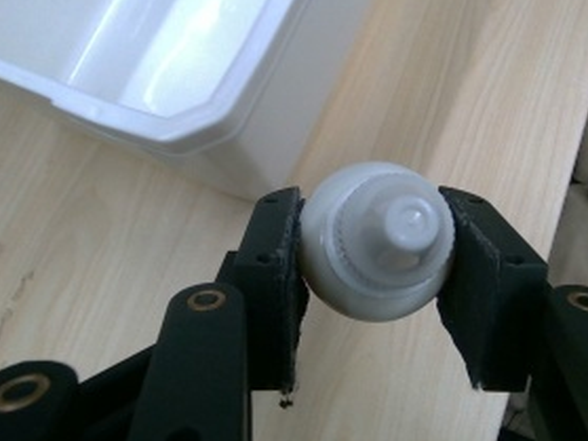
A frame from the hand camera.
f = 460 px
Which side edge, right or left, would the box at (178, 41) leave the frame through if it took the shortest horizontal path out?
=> left
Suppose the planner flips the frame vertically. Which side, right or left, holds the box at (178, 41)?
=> left
